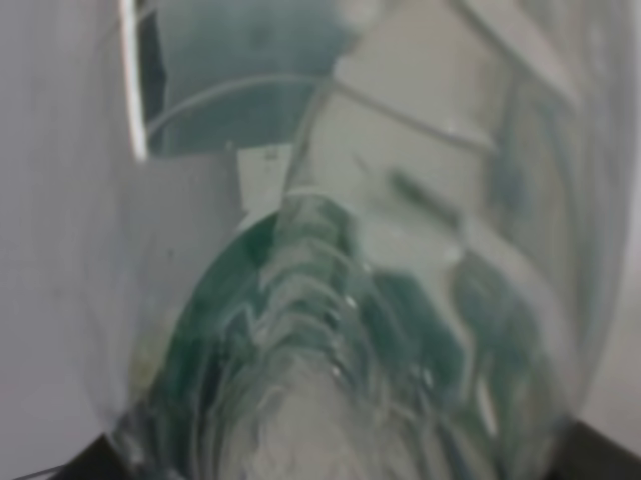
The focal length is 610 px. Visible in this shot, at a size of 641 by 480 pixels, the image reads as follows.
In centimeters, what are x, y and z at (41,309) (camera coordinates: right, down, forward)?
(-20.9, 5.5, 46.2)

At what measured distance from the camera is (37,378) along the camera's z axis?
47.8 centimetres

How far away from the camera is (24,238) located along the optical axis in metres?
0.445

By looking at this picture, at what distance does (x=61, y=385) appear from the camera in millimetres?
485

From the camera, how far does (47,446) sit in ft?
1.626

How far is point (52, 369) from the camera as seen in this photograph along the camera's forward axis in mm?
480

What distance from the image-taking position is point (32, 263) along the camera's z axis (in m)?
0.451

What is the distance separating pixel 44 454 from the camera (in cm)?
49.6

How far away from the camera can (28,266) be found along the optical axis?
1.481 feet

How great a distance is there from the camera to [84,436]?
1.639ft
